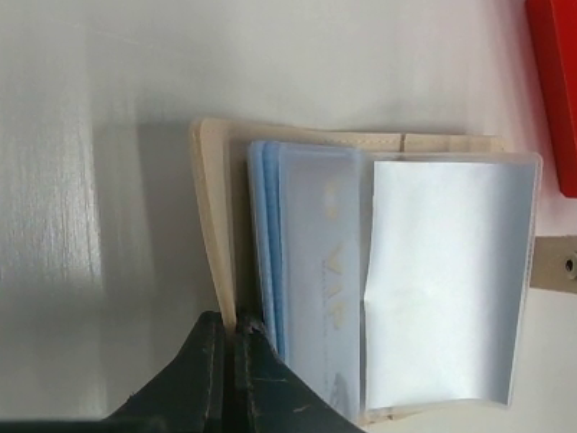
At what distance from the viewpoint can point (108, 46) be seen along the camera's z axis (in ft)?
0.443

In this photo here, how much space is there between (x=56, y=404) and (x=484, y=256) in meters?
0.143

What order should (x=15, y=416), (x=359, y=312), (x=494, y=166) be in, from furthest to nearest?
(x=494, y=166), (x=359, y=312), (x=15, y=416)

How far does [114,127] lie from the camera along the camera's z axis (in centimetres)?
13.8

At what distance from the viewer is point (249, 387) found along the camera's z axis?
9.0cm

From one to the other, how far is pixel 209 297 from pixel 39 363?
1.99 inches

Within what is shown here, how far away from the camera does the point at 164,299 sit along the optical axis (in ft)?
0.494

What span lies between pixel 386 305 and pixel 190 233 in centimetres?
6.7

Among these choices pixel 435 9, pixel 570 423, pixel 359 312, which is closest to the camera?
pixel 359 312

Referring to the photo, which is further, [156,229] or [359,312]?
[359,312]

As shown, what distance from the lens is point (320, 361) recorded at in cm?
15.4

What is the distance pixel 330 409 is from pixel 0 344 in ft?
0.274

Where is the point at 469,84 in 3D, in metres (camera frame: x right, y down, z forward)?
(0.071, -0.052, 0.235)

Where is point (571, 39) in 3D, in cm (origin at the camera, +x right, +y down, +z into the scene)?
(11.2, -7.0, 24.0)

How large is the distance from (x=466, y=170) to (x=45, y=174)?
0.131m

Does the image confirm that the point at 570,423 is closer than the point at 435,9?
No

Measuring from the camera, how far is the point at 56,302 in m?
0.130

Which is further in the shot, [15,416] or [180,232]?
[180,232]

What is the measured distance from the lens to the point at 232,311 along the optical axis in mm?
131

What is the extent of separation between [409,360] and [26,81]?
0.141 metres

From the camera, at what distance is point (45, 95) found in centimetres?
12.6

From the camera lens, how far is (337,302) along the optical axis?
159 millimetres

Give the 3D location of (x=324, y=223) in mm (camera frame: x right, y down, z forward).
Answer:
(9, 2, 153)
